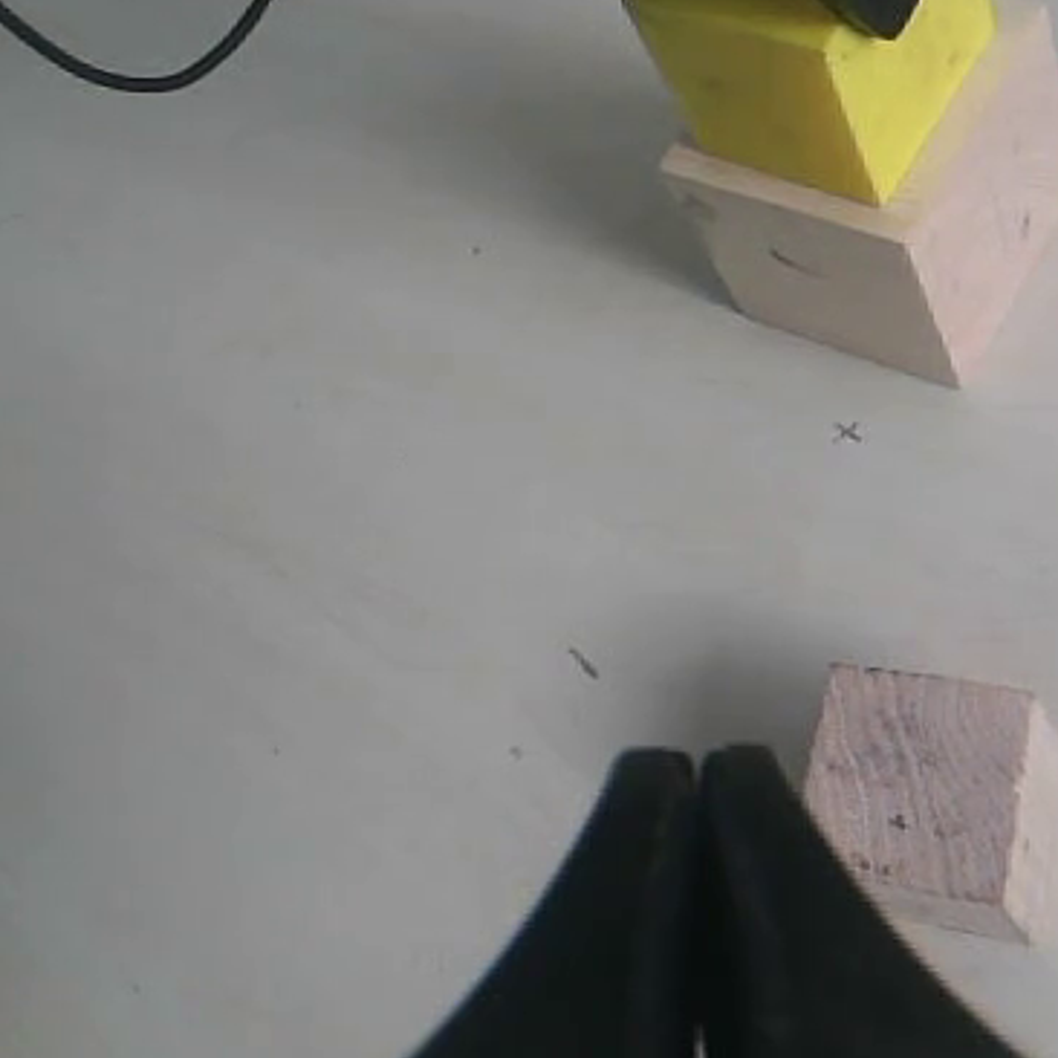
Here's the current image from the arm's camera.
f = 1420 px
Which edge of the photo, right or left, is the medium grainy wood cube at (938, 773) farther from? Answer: left
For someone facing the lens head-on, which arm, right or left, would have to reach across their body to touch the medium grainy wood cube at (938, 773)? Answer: right
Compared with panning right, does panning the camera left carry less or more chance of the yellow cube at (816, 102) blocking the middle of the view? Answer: less
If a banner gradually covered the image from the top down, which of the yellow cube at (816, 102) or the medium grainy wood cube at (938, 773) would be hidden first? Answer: the yellow cube
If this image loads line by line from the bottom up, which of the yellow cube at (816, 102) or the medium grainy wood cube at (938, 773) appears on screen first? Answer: the medium grainy wood cube
